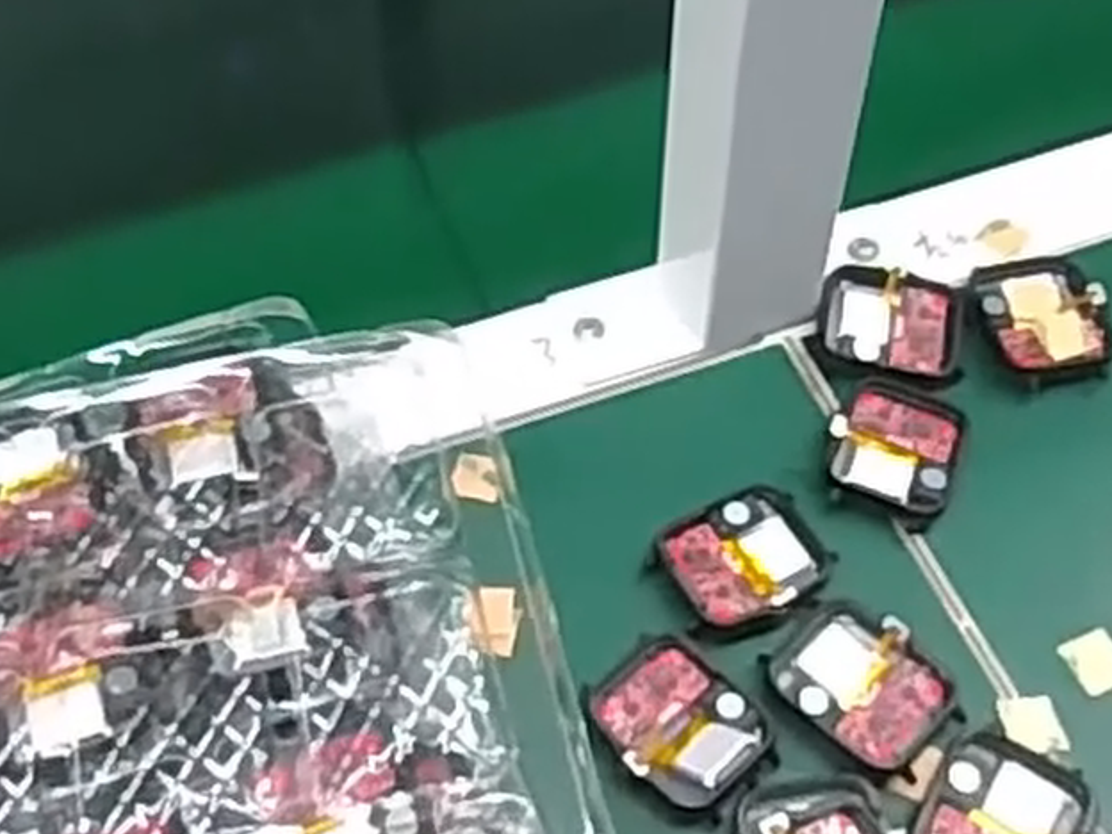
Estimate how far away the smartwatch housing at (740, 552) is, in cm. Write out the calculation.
Edges: (681, 602), (802, 517)
Physical span ≈ 4.2 cm
Span in pixels = sqrt((802 - 681)^2 + (602 - 517)^2) = 148 px
Focal length ≈ 1400 px
Depth = focal length * physical span / span in pixels = 1400 * 4.2 / 148 = 39.7 cm
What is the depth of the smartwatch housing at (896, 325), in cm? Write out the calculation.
Edges: (814, 323), (960, 323)
Physical span ≈ 4.6 cm
Span in pixels = 960 - 814 = 146 px
Depth = focal length * physical span / span in pixels = 1400 * 4.6 / 146 = 44.1 cm
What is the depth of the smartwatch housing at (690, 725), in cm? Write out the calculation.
Edges: (617, 666), (740, 788)
Physical span ≈ 4.6 cm
Span in pixels = sqrt((740 - 617)^2 + (788 - 666)^2) = 173 px
Depth = focal length * physical span / span in pixels = 1400 * 4.6 / 173 = 37.2 cm
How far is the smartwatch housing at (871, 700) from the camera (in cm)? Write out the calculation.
Edges: (796, 625), (930, 746)
Physical span ≈ 4.8 cm
Span in pixels = sqrt((930 - 796)^2 + (746 - 625)^2) = 181 px
Depth = focal length * physical span / span in pixels = 1400 * 4.8 / 181 = 37.1 cm
